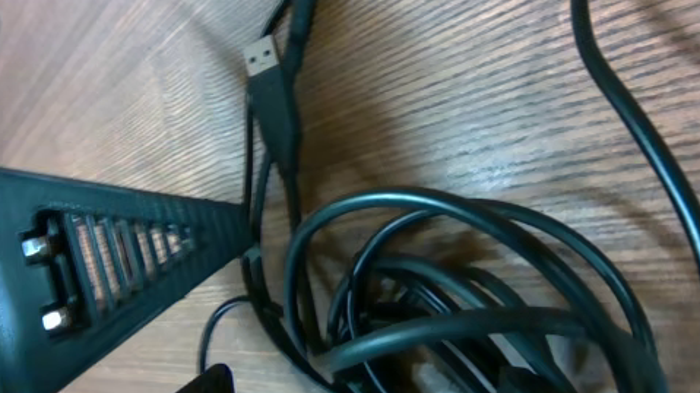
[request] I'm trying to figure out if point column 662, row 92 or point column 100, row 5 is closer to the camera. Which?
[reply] Point column 662, row 92.
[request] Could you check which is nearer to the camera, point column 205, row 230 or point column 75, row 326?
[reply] Point column 75, row 326.
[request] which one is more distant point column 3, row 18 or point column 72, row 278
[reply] Point column 3, row 18.
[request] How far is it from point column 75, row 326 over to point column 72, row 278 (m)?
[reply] 0.014 metres.
